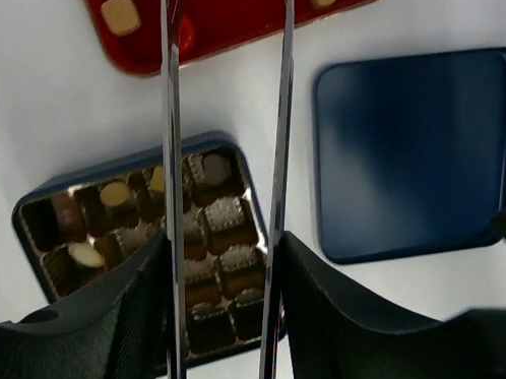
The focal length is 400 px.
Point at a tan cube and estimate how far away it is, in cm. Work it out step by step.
Pixel: (120, 12)
Edges: (106, 23), (136, 8)
Size in the image = sqrt((136 - 106)^2 + (23 - 8)^2) = 34 px
Actual size ≈ 2.6 cm
Distance = focal length * actual size / size in the image = 400 * 2.6 / 34 = 30.6 cm
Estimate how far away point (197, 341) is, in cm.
35.0
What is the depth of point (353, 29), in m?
0.332
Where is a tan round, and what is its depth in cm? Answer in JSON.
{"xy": [81, 251], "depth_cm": 34.6}
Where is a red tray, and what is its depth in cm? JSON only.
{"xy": [233, 2], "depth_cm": 31.7}
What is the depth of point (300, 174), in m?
0.362
